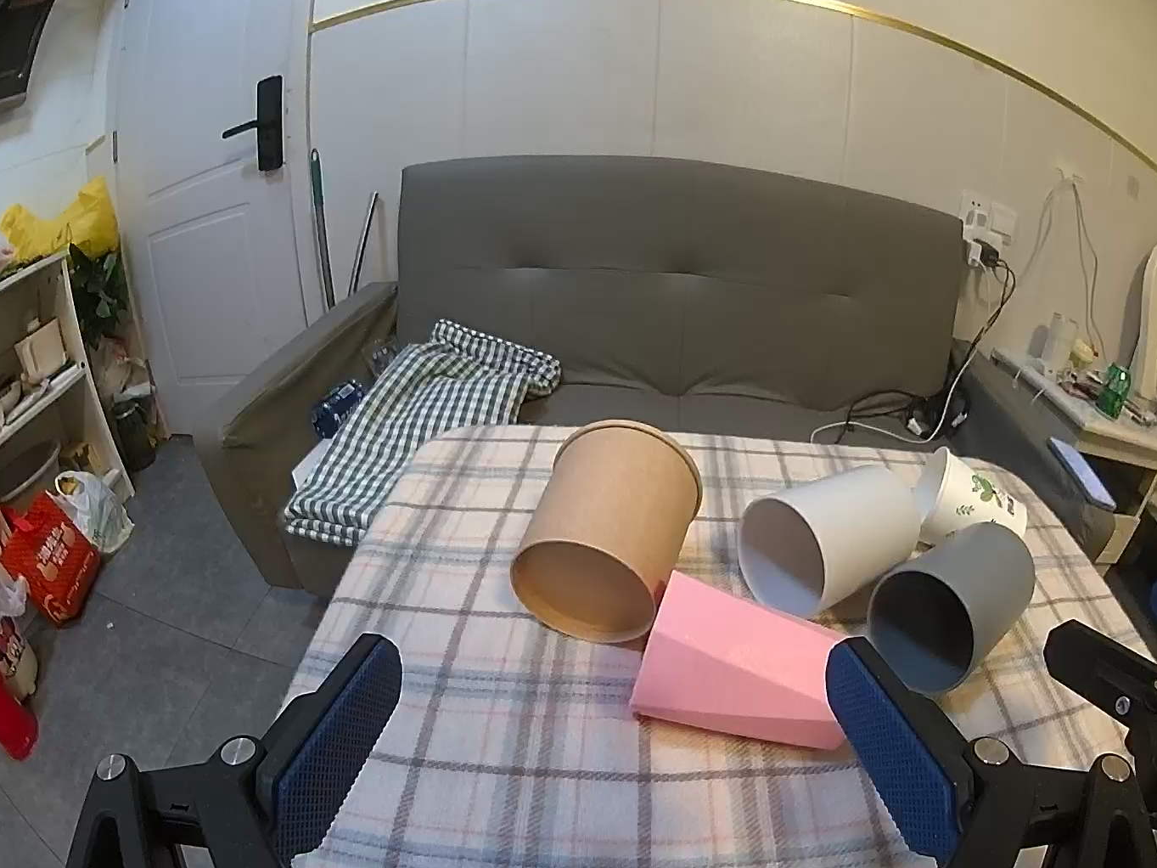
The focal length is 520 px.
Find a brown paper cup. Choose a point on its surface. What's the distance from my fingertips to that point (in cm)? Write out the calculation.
Where the fingertips would meet: at (609, 628), depth ≈ 13.1 cm
Brown paper cup: at (599, 549), depth ≈ 22.1 cm
Ahead = object depth − fingertip depth = 22.1 − 13.1 = 9.0 cm
Right of the fingertips ≈ -0.4 cm
Down from the fingertips ≈ -1.1 cm
Total distance = √(ahead² + right² + down²) = √(9.0² + (-0.4)² + (-1.1)²) = 9.1 cm
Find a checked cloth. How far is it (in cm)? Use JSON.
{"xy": [519, 832], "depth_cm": 17.7}
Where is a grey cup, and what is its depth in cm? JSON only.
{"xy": [944, 606], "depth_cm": 26.6}
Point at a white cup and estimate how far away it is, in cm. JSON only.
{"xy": [845, 514], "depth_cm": 25.4}
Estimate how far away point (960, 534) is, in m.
0.25
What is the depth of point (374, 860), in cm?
15.6
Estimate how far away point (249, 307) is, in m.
1.11
